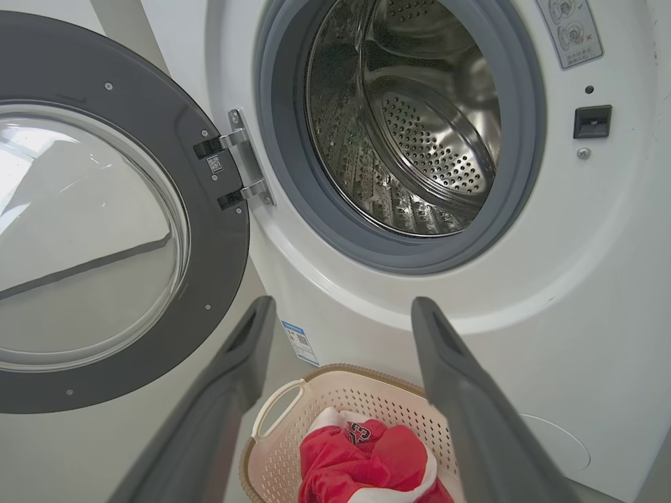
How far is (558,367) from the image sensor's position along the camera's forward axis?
1.088 ft

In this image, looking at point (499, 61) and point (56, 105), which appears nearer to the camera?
point (499, 61)

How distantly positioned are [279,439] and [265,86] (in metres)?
0.464

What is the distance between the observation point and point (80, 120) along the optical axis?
0.350 m

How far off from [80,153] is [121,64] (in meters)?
0.106

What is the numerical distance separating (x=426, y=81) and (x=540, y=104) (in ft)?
1.195

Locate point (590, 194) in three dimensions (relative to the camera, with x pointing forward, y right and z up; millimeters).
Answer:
(255, 192, 43)

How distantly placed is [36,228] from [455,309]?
1.537 ft

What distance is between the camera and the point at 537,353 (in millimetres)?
338

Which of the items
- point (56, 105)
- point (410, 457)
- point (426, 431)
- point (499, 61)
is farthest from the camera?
point (426, 431)

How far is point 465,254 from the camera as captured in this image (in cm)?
35.2

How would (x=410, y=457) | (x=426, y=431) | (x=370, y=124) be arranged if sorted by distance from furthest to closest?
(x=370, y=124)
(x=426, y=431)
(x=410, y=457)

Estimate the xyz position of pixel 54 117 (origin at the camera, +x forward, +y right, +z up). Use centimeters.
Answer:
(33.7, -28.9, 13.8)

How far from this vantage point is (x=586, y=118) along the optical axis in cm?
23.1

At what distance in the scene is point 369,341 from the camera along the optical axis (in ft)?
1.683

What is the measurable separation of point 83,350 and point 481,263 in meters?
0.475

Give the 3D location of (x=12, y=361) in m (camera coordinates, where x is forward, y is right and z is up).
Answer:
(0.365, -0.362, -0.124)

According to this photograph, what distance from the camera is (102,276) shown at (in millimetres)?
398

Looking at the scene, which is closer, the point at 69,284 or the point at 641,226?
the point at 641,226

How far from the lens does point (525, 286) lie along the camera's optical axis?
0.327m

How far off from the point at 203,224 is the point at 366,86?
15.29 inches

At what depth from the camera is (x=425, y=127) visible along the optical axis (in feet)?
2.007

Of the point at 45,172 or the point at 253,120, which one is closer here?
the point at 45,172
